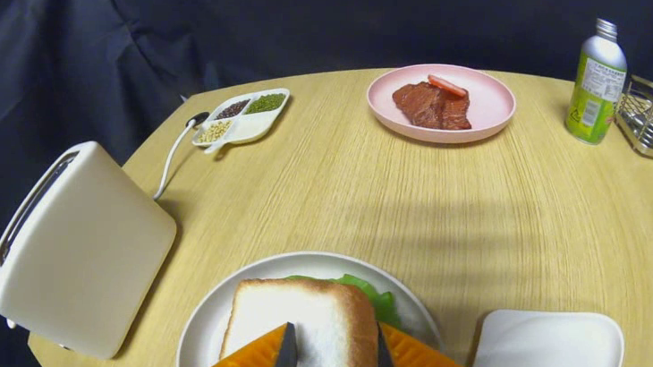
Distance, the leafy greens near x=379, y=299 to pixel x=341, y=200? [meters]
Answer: About 0.135 m, straight-line.
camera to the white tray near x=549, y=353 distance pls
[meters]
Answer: 0.128 m, roughly.
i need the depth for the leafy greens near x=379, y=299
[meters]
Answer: It's roughly 0.187 m from the lens.
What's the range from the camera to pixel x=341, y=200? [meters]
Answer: Maybe 0.299 m.
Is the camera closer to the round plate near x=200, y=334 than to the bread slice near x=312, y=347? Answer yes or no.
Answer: no
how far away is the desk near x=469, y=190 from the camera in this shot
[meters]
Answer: Estimated at 0.265 m.
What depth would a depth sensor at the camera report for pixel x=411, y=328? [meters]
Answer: 0.169 m, roughly.
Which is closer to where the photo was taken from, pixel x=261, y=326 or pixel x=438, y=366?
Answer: Pixel x=438, y=366 is closest.
